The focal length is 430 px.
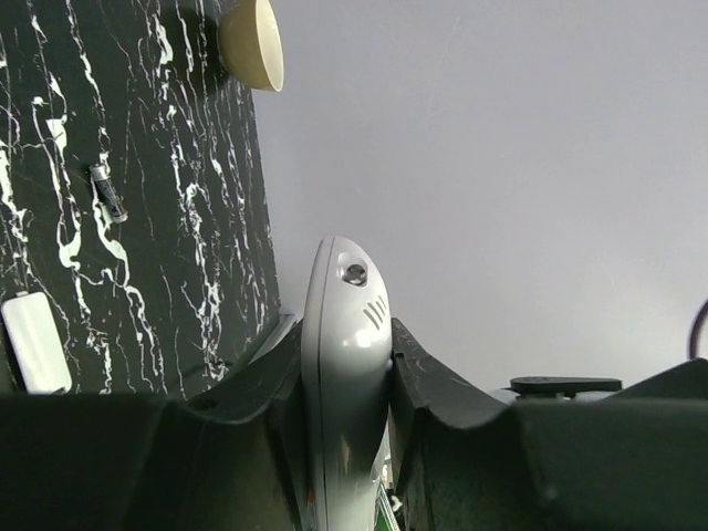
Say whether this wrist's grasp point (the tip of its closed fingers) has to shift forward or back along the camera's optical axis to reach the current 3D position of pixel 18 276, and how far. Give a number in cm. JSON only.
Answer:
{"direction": "forward", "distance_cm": 8.4}

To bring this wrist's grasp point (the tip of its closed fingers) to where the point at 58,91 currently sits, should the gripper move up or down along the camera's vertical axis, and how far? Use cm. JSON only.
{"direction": "up", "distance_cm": 13.3}

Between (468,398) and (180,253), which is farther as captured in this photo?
(180,253)

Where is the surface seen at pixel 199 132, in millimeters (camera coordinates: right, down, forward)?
(-170, -150, 469)

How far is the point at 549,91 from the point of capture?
684mm

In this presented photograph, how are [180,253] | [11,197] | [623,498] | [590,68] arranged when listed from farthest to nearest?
[590,68] → [180,253] → [11,197] → [623,498]

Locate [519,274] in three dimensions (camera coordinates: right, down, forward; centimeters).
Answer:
(28.8, 0.9, 75.7)

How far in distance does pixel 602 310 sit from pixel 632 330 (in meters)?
0.07

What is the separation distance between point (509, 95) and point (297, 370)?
0.72 meters

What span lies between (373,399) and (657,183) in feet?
2.60

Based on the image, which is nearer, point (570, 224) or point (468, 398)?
point (468, 398)

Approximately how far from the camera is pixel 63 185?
27.0 cm

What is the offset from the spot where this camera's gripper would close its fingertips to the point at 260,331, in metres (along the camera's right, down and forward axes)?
(-0.135, 0.070, 0.473)

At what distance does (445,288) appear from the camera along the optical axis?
773mm

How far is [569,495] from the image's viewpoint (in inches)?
1.16

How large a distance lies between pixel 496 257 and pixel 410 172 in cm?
21.0

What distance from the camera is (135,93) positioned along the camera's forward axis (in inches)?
13.94

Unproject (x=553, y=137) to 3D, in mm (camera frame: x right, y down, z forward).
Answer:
(324, -216, 700)

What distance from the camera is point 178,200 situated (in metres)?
0.41

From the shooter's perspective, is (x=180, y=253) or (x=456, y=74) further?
(x=456, y=74)

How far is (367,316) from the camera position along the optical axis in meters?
0.10

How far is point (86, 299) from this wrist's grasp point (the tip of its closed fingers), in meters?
0.22

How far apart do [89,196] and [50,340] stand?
4.02 inches

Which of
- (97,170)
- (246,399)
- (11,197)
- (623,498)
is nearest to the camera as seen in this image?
(623,498)

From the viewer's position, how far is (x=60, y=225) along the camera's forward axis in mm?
265

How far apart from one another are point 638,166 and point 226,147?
644 mm

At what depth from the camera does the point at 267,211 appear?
0.70m
